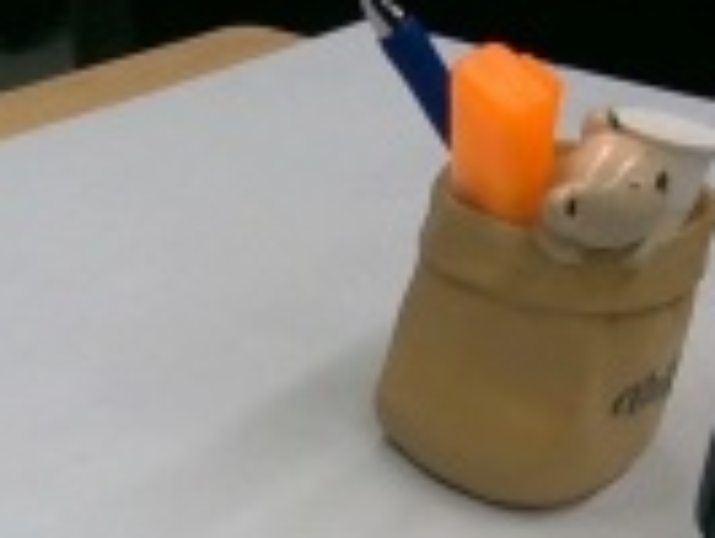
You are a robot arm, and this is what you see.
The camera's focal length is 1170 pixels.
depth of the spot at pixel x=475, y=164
Approx. 0.305 m

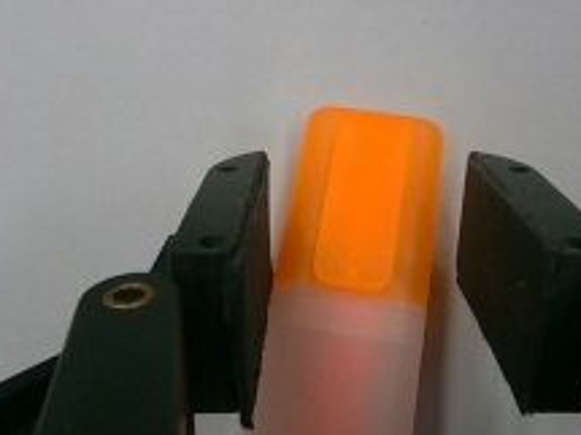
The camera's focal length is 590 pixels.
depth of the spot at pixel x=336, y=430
Approx. 0.088 m

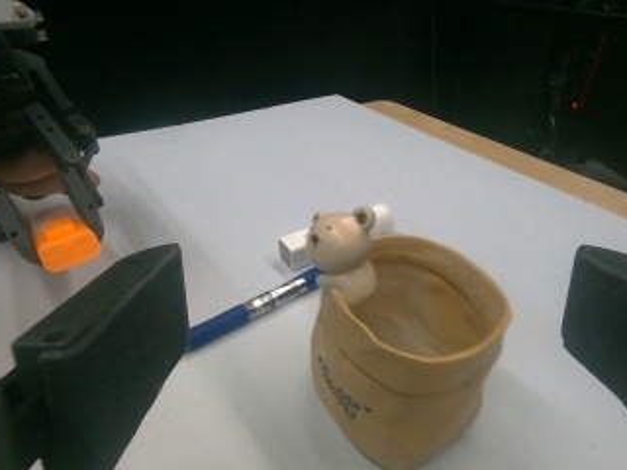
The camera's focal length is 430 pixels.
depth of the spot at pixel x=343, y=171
Approx. 0.439 m

